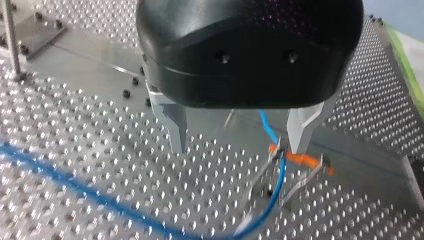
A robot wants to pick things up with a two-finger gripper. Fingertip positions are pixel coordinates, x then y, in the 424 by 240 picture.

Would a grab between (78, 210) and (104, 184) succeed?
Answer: Yes

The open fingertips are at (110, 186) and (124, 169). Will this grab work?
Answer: No

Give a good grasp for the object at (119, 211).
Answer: [[71, 204], [93, 179]]

